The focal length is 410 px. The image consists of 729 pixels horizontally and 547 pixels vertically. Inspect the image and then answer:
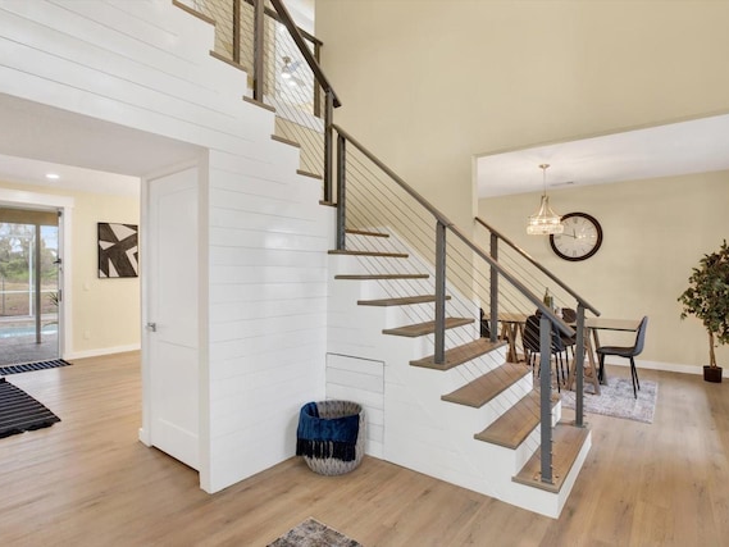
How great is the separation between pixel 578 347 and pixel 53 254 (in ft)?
22.9

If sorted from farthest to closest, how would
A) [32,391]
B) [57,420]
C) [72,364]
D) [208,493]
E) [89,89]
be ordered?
[72,364], [32,391], [57,420], [208,493], [89,89]

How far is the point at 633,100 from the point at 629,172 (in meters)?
2.88

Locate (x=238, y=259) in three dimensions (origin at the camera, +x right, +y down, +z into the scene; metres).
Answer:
(-0.78, -0.09, 2.60)

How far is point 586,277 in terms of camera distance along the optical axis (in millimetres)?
6106

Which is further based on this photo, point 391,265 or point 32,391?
point 32,391

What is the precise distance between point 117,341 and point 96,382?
1.98 m

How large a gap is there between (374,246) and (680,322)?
452cm

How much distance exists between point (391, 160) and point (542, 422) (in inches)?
109

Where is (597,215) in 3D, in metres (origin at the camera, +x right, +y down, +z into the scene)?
(3.44, -0.85, 5.98)

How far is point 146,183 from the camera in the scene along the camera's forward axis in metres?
3.20

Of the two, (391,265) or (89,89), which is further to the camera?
(391,265)

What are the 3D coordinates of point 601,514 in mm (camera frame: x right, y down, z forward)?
(1310, 1329, 2237)

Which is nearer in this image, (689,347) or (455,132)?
(455,132)

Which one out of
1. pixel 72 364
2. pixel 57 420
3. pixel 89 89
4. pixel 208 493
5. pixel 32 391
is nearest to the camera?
pixel 89 89

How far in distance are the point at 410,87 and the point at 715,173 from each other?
4.23 meters

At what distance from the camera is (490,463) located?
242cm

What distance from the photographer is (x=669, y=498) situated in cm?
238

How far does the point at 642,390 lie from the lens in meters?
4.53

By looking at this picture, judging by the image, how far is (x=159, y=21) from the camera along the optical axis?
7.29ft

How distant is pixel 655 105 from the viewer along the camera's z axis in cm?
277

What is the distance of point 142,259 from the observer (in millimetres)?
3245

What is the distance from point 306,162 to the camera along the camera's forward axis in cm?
470
